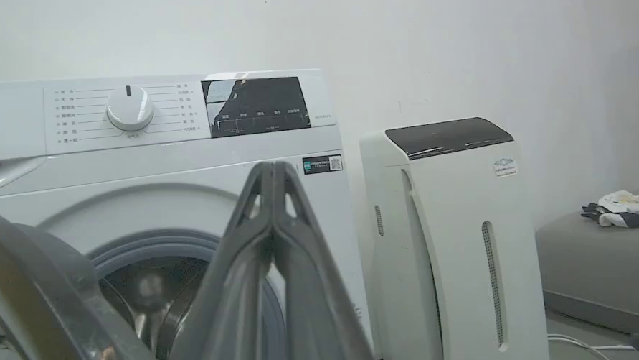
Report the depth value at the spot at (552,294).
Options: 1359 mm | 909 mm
1359 mm
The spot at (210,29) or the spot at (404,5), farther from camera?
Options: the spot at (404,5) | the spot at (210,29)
the spot at (404,5)
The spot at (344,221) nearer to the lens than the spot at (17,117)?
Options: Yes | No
No
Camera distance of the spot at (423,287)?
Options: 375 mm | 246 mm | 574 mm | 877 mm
877 mm
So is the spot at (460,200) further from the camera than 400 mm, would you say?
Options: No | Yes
Yes
